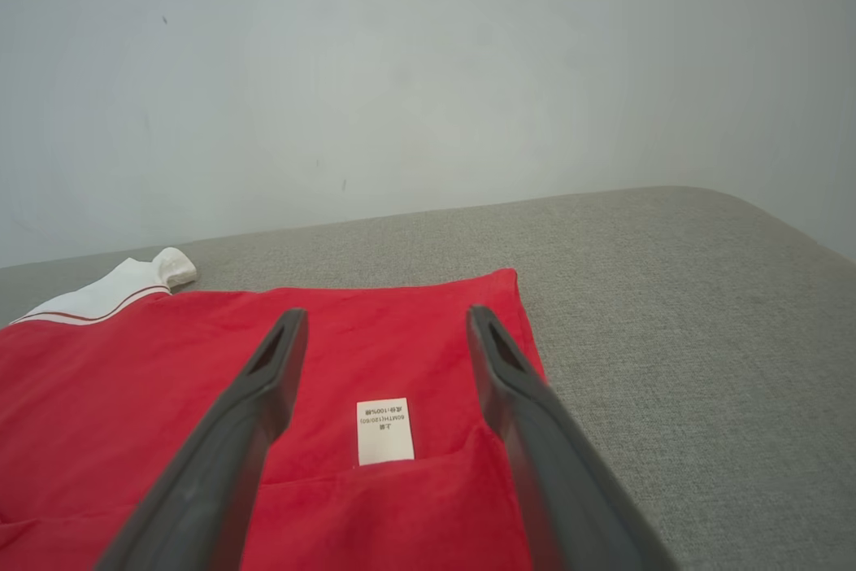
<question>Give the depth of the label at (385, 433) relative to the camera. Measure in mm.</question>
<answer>Approximately 195 mm.</answer>
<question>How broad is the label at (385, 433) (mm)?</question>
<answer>Approximately 25 mm.</answer>
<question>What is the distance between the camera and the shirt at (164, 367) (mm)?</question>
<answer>Approximately 260 mm.</answer>
